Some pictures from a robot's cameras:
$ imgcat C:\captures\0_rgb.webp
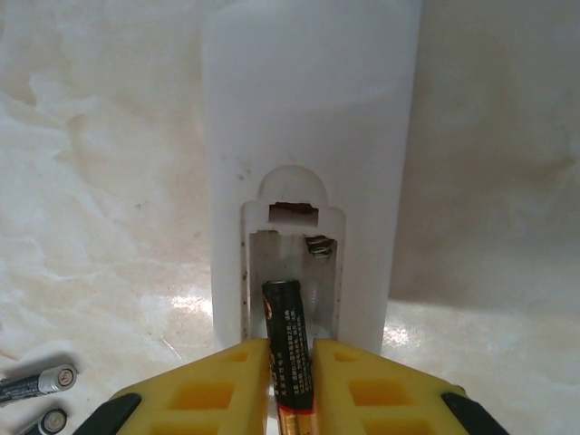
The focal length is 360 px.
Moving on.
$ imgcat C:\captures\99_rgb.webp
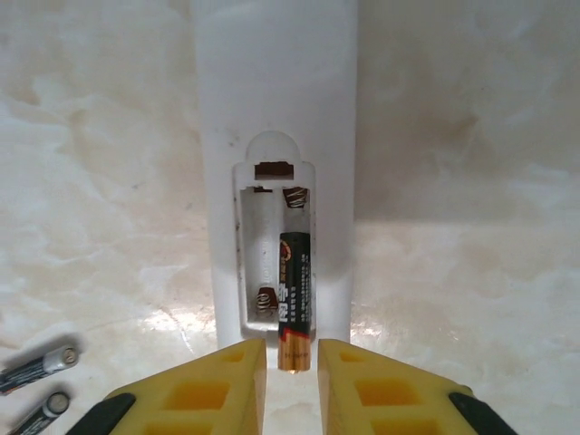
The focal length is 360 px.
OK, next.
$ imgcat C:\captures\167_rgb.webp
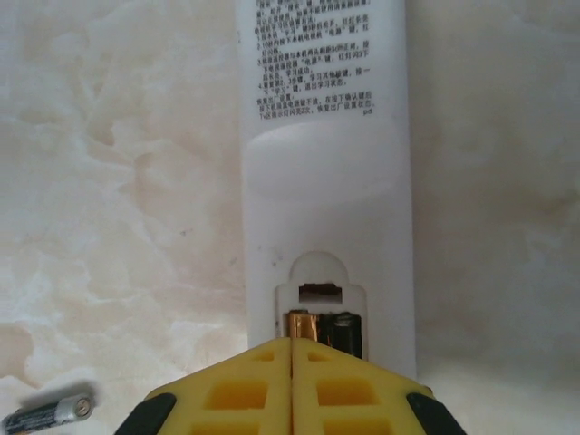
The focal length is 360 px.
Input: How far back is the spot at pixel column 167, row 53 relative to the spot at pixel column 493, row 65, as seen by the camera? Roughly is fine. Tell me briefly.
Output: Approximately 1 in.
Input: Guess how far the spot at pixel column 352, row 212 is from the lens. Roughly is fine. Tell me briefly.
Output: Somewhere near 4 in.
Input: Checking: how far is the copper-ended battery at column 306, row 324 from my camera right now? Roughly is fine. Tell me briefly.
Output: 4 in.
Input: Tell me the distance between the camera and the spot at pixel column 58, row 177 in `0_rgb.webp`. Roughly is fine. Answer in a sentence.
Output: I'd say 5 in.
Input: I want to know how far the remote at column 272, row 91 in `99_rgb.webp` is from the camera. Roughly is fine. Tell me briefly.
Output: Maybe 4 in.
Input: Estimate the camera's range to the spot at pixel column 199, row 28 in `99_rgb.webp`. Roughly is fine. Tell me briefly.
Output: Roughly 4 in.
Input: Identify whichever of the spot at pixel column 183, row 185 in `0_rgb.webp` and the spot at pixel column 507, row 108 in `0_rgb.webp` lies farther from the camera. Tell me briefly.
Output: Probably the spot at pixel column 183, row 185 in `0_rgb.webp`.
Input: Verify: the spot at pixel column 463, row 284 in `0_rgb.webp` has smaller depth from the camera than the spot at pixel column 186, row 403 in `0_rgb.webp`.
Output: No.
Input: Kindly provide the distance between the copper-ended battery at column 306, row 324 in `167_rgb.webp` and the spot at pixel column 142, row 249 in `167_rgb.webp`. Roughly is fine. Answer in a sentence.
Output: My estimate is 3 in.
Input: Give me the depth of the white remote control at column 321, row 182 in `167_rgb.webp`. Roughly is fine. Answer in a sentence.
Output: The camera is 4 in from the white remote control at column 321, row 182 in `167_rgb.webp`.
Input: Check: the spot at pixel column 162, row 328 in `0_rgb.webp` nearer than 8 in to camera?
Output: Yes.
